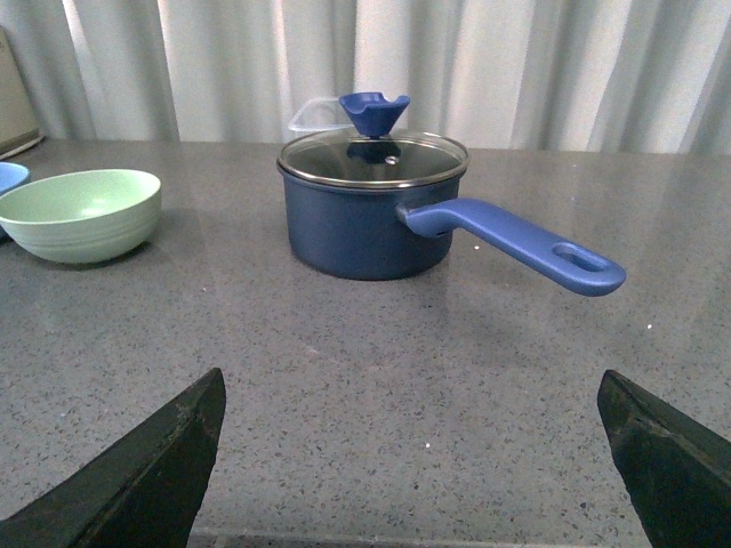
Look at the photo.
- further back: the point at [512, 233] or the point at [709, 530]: The point at [512, 233]
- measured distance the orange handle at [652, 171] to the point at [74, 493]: No orange handle in this image
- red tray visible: No
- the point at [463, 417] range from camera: 266 mm
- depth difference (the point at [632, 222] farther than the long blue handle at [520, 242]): 258 mm
